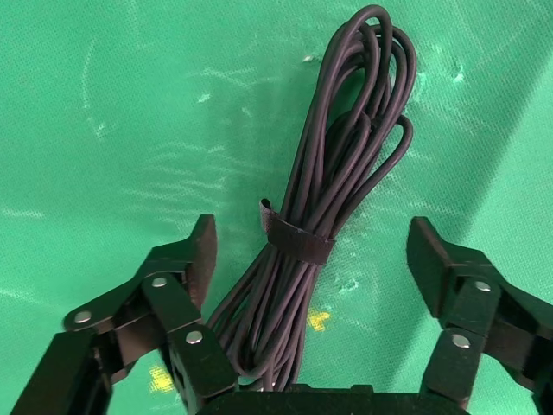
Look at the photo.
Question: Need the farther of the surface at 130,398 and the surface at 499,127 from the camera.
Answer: the surface at 130,398

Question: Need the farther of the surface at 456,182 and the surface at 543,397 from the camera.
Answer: the surface at 456,182

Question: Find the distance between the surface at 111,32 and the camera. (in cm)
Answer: approx. 17 centimetres

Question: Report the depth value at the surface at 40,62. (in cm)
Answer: approx. 17 centimetres

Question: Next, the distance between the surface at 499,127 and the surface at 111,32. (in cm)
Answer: approx. 18 centimetres

